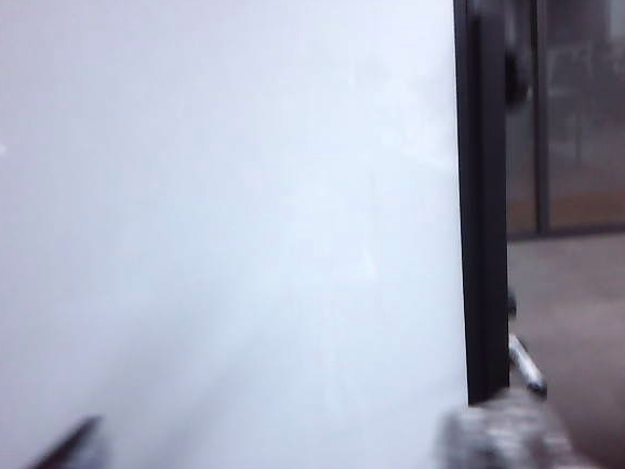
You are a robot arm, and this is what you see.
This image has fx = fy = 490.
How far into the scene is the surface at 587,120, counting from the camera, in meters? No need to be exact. 2.64 meters
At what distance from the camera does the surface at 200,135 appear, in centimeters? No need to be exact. 45 centimeters
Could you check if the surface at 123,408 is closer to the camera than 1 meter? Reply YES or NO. YES
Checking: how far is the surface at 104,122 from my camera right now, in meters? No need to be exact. 0.44 meters
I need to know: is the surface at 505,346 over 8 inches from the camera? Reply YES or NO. YES
